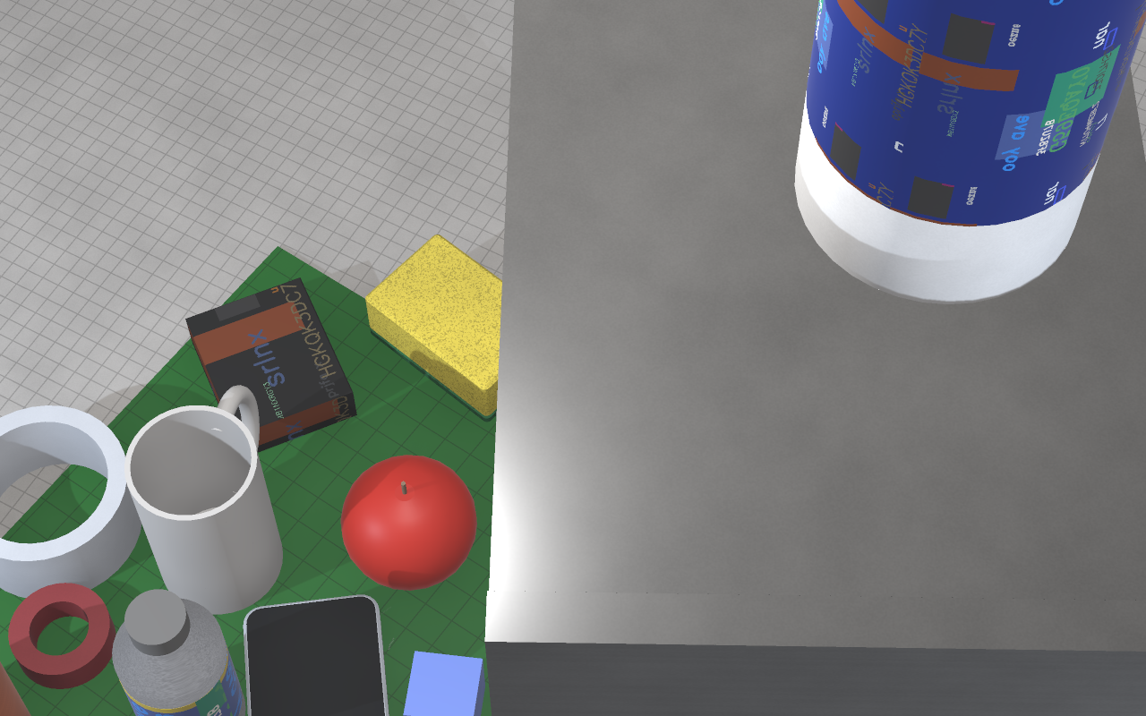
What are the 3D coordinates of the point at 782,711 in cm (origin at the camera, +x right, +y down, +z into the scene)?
(6.1, 10.2, 60.7)

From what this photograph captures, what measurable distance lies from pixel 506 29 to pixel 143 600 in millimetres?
516

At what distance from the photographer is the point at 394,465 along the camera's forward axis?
1.133 m

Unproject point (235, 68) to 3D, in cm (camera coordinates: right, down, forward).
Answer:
(-22.0, -18.9, 136.7)

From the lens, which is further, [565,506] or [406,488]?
[406,488]

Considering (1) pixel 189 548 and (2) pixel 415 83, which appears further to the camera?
(2) pixel 415 83

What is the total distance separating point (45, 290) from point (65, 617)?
0.733 feet

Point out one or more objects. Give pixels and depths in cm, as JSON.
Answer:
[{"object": "box", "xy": [275, 362], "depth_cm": 121.1}, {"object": "bottle", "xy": [175, 660], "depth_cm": 103.2}]

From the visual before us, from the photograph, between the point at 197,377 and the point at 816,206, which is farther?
the point at 197,377

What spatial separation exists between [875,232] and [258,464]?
545mm

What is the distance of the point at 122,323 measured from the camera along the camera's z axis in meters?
1.262

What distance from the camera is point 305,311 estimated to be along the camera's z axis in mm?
1229

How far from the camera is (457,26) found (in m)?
1.386

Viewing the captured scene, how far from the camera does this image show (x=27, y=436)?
3.856 feet

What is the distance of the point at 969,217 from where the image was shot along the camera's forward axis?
1.939 feet

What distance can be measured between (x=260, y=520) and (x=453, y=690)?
136 millimetres

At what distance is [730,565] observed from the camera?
0.582m

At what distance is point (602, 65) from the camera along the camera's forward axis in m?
0.678
